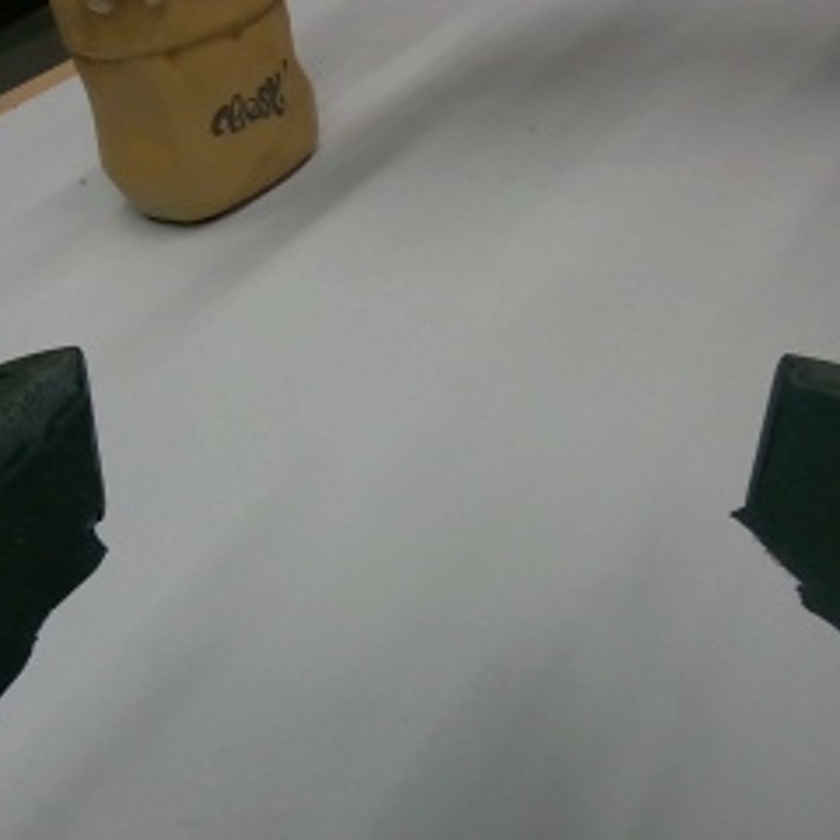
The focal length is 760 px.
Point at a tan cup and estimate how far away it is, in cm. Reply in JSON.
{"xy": [187, 61], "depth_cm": 24.3}
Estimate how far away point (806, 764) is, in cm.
12.0
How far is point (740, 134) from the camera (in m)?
0.259
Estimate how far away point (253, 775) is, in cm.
13.5
